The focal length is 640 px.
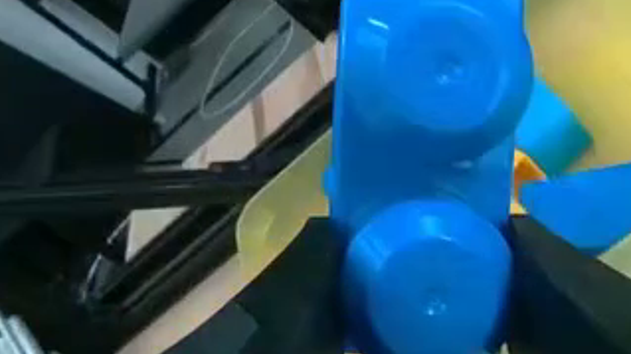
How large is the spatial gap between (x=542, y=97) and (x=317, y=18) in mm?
154

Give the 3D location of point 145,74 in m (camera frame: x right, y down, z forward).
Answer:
(-0.869, -0.535, 3.364)

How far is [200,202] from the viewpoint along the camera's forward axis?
0.49 meters

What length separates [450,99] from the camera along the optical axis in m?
0.09

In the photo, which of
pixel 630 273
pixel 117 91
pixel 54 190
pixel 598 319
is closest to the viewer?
pixel 598 319

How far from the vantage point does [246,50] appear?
294.7 centimetres

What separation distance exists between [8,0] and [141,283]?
2696mm

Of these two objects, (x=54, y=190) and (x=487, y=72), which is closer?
(x=487, y=72)

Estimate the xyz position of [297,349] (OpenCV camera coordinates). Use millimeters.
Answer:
(-2, 17, 66)

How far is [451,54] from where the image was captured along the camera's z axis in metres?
0.09

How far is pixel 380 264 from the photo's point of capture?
0.291 ft

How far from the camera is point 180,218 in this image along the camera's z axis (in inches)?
23.64

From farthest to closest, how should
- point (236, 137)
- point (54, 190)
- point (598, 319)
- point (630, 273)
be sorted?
point (236, 137), point (54, 190), point (630, 273), point (598, 319)

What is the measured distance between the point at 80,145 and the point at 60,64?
0.56 m

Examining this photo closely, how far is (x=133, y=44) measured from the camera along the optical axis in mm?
922

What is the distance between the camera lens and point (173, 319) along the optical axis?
55.4 centimetres

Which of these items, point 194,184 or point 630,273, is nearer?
point 630,273

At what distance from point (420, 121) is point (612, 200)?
20.3 cm

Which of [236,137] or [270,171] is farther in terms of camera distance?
[236,137]

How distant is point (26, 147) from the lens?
2448mm

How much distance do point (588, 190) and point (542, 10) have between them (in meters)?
0.15

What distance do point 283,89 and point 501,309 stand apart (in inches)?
21.45

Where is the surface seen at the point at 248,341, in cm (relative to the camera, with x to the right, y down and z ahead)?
(-0.7, 1.6, 6.7)
